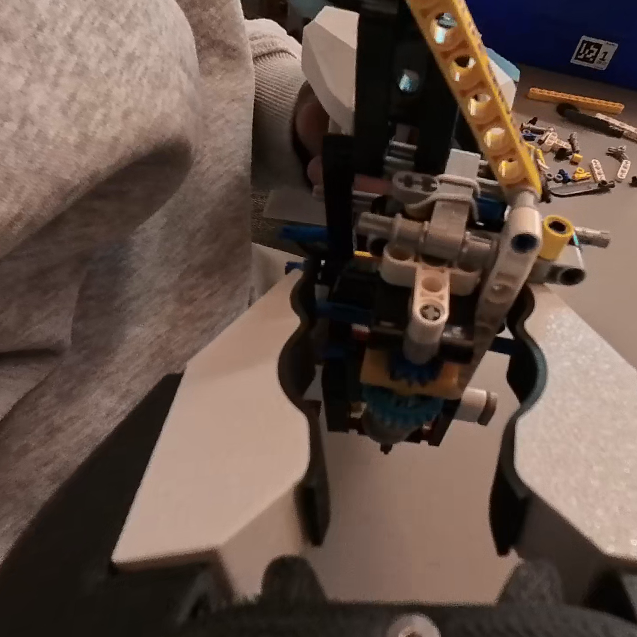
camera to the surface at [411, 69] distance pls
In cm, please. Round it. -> roughly 11cm
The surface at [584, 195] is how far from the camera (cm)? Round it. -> roughly 39cm
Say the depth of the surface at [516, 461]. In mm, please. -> roughly 70mm
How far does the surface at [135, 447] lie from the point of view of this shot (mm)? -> roughly 84mm
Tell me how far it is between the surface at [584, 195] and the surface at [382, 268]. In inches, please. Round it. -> roughly 14in
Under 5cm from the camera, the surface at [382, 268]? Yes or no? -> no
